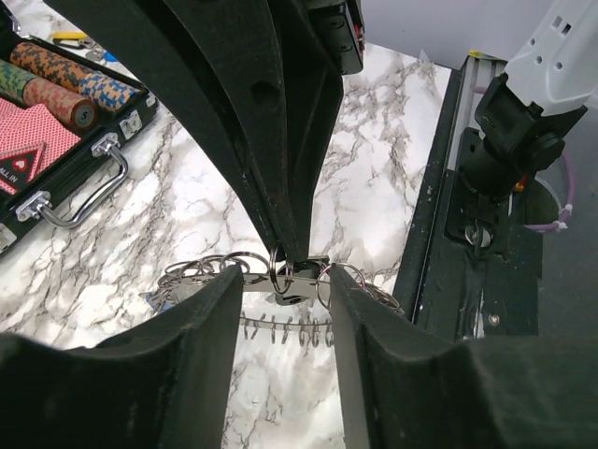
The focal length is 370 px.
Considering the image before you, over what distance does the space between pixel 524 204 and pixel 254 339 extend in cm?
37.9

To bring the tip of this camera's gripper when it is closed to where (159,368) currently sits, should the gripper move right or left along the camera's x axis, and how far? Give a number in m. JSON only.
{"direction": "left", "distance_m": 0.017}

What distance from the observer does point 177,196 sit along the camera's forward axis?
40.8 centimetres

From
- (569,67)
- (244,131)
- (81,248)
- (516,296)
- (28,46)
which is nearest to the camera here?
(244,131)

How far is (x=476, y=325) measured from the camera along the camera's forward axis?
36.7cm

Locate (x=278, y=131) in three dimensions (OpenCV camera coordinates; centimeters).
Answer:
(-0.7, -3.0, 11.2)

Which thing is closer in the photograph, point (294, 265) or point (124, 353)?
point (124, 353)

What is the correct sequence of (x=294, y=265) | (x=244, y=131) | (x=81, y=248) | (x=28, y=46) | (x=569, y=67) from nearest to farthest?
(x=244, y=131) → (x=294, y=265) → (x=569, y=67) → (x=81, y=248) → (x=28, y=46)

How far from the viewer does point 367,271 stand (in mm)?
386

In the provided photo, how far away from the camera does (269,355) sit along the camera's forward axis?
32.8 centimetres

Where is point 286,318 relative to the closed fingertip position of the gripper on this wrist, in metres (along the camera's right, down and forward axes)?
(-0.008, 0.066, 0.199)

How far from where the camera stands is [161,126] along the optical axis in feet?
1.52

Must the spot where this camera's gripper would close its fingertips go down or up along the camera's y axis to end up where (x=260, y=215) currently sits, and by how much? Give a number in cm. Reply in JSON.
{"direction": "up", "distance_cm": 2.4}

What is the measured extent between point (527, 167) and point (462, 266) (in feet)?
0.40

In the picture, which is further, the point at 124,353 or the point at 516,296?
the point at 516,296

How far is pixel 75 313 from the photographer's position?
1.074 ft

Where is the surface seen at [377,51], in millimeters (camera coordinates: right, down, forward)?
(127, -298, 613)

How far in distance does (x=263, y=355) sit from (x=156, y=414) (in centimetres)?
27.9

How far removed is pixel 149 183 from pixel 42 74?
19.7 centimetres

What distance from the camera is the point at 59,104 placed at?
0.40 meters

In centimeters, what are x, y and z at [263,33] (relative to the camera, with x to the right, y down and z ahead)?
(-0.9, -4.5, 8.4)

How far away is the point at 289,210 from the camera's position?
0.453 feet

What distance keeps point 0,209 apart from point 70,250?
6.7cm

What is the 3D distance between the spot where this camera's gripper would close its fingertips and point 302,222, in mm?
23

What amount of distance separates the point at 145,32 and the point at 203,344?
75mm

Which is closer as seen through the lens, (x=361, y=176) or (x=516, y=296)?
(x=516, y=296)

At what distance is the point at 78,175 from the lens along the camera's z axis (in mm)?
386
